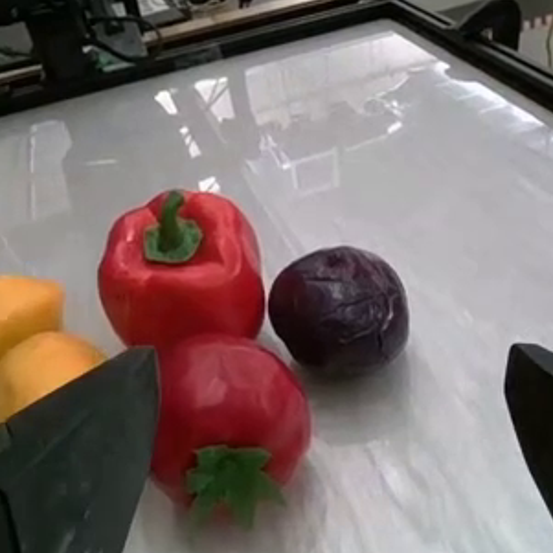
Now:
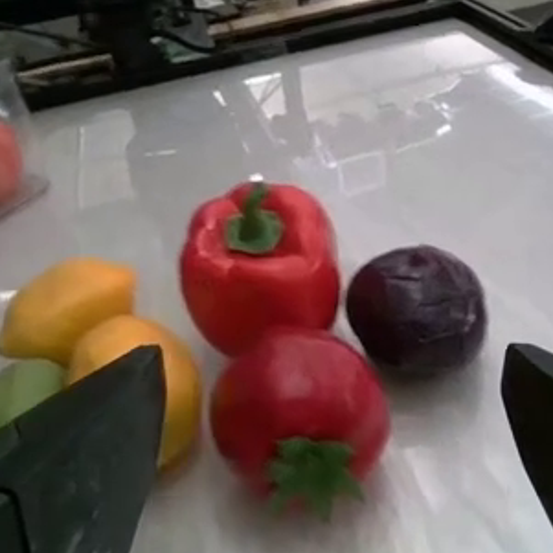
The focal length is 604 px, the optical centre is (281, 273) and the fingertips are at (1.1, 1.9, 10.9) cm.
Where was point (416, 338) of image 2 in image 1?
[336, 339]
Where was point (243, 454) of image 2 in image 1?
[162, 466]
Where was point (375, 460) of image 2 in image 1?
[297, 463]
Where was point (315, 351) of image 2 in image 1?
[232, 358]
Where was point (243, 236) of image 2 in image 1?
[161, 245]
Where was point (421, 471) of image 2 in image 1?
[349, 471]
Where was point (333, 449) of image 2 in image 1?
[250, 455]
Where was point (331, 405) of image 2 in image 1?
[249, 411]
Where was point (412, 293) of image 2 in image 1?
[332, 293]
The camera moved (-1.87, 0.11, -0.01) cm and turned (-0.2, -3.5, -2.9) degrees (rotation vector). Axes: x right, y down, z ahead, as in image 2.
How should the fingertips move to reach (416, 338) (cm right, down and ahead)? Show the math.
Same point in image 1: (336, 339)
Lens distortion: small
Without the rotation = (336, 339) rotated by (0.2, 3.5, 2.9) degrees = (370, 341)
Disparity in x = 370 - 416 = -46 px
Pixels from centre = 370 - 281 = 89 px
Depth = (focal length · move right - pixels from centre · move ahead) / disparity = (604 · (-1.87) - 89 · (-0.01)) / (-46) = (-1129.48 - (-0.89)) / (-46) = -1128.59 / (-46) = 24.5 cm
Right of the camera = (x - centre x) · depth / focal length = (416 - 281) · 24.5 / 604 = 5.5 cm
Down from the camera = (y - centre y) · depth / focal length = (338 - 273) · 24.5 / 604 = 2.6 cm
From the fingertips = (right, down, depth) - fingertips = (5.5, 2.6, 24.5) - (1.1, 1.9, 10.9) = (4.4, 0.7, 13.6) cm
Between the fingers? no
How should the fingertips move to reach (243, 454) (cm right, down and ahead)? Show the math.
Same point in image 1: (162, 466)
Lens distortion: small
Without the rotation = (162, 466) rotated by (0.2, 3.5, 2.9) degrees = (191, 456)
Disparity in x = 191 - 243 = -52 px
Pixels from centre = 191 - 281 = -90 px
Depth = (focal length · move right - pixels from centre · move ahead) / disparity = (604 · (-1.87) - (-90) · (-0.01)) / (-52) = (-1129.48 - 0.9) / (-52) = -1130.38 / (-52) = 21.7 cm
Right of the camera = (x - centre x) · depth / focal length = (243 - 281) · 21.7 / 604 = -1.4 cm
Down from the camera = (y - centre y) · depth / focal length = (454 - 273) · 21.7 / 604 = 6.5 cm
From the fingertips = (right, down, depth) - fingertips = (-1.4, 6.5, 21.7) - (1.1, 1.9, 10.9) = (-2.5, 4.6, 10.8) cm
Between the fingers? no
